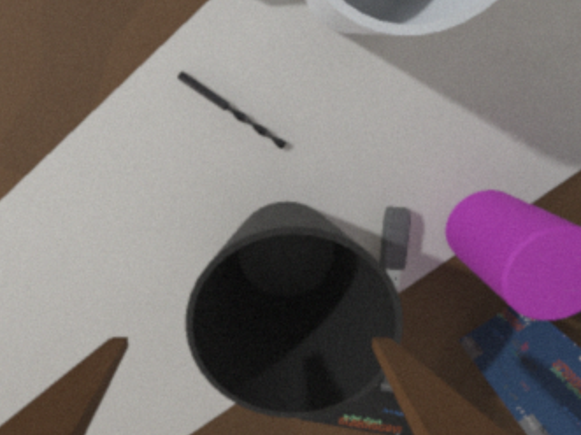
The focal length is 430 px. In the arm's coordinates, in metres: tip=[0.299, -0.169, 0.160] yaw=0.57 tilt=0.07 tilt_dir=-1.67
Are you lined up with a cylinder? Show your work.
Cylinder: at (529, 255)
Spot straight below the gripper: (259, 234)
Offset right in the image ~ 0.119 m
Offset up in the image ~ 0.015 m (measured in the arm's xy plane; from this camera angle, the point appears below the landing spot)
Image right, in the arm's axes = (cos(yaw), sin(yaw)) = (cos(0.57), sin(0.57)) = (0.842, 0.540)
Image up, in the arm's axes = (-sin(yaw), cos(yaw)) = (-0.540, 0.842)
Move = offset right * image right + offset up * image up = 0.119 * (0.842, 0.540) + 0.015 * (-0.540, 0.842) = (0.092, 0.077) m
Goal = tip + move = (0.299, -0.169) + (0.092, 0.077) = (0.391, -0.092) m
Length of the move = sqrt(0.092**2 + 0.077**2) = 0.120 m
Lined up (within 0.02 m)? 0.120 >= 0.02, so no
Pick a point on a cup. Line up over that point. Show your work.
Cup: at (292, 314)
Spot straight below the gripper: (259, 234)
Offset right in the image ~ 0.021 m
Offset up in the image ~ -0.043 m
Image right, in the arm's axes = (cos(yaw), sin(yaw)) = (cos(0.57), sin(0.57)) = (0.842, 0.540)
Image up, in the arm's axes = (-sin(yaw), cos(yaw)) = (-0.540, 0.842)
Move = offset right * image right + offset up * image up = 0.021 * (0.842, 0.540) + (-0.043) * (-0.540, 0.842) = (0.041, -0.025) m
Goal = tip + move = (0.299, -0.169) + (0.041, -0.025) = (0.340, -0.194) m
Length of the move = sqrt(0.041**2 + (-0.025)**2) = 0.048 m
Lined up before moving (within 0.02 m)? 0.048 >= 0.02, so no
